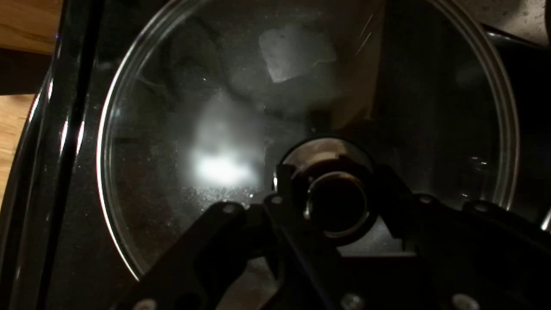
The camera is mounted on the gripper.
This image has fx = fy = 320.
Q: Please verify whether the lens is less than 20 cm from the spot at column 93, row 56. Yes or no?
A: No.
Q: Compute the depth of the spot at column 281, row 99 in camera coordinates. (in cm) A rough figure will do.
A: 26
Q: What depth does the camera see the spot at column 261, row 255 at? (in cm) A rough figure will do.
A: 12
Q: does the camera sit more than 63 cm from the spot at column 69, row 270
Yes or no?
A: No.
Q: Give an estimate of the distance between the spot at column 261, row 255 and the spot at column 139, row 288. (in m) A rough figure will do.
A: 0.05
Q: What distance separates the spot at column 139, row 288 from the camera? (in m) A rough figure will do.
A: 0.08
